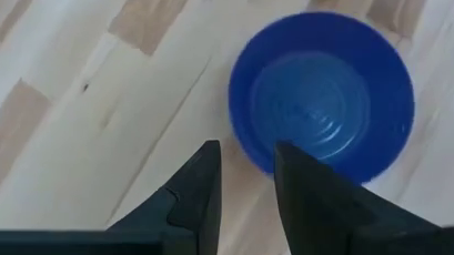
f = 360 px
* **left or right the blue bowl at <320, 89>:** right
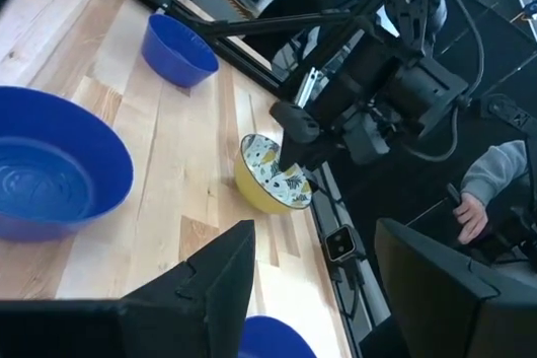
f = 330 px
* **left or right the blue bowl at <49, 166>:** left
